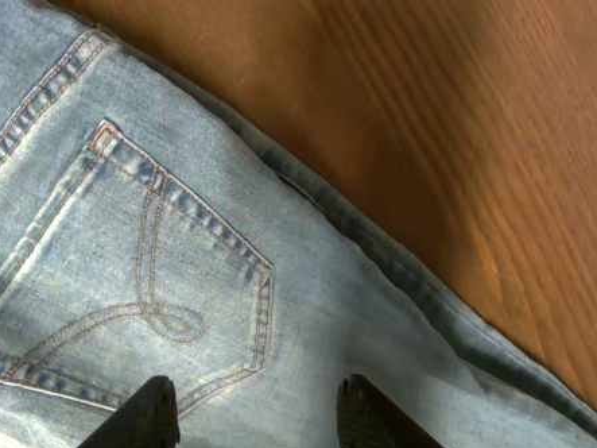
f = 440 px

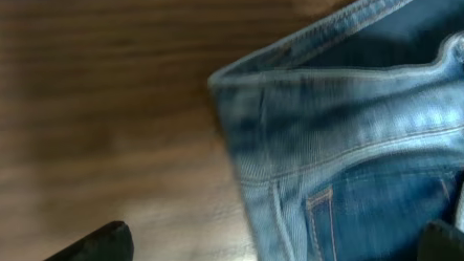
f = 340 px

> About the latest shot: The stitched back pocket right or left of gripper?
Right
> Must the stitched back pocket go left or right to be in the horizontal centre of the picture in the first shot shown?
Right
